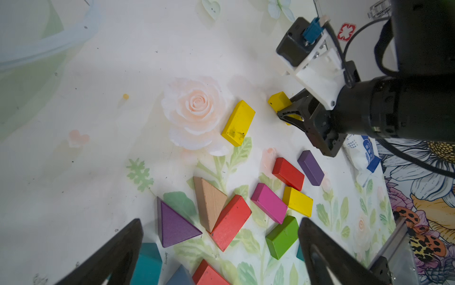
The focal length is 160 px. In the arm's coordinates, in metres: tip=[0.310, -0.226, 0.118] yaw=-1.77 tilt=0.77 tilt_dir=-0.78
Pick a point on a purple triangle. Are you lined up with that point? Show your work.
Purple triangle: pixel (175, 226)
Where the gripper would land if it went straight down: (179, 196)
Offset right in the image ≈ -0.011 m
Offset up in the image ≈ -0.022 m
Image right, in the arm's axes = (cos(yaw), sin(yaw)) = (cos(-1.77), sin(-1.77)) = (-0.198, -0.980)
Image up, in the arm's axes = (-sin(yaw), cos(yaw)) = (0.980, -0.198)
Move = offset right · image right + offset up · image up = -0.011 · (-0.198, -0.980) + (-0.022) · (0.980, -0.198) = (-0.019, 0.015) m
New position = tip + move = (0.310, -0.226) + (-0.019, 0.015) = (0.291, -0.211) m
Distance to move = √((-0.019)² + 0.015²) = 0.024 m
Lined up (within 0.02 m)? 0.024 ≥ 0.02, so no
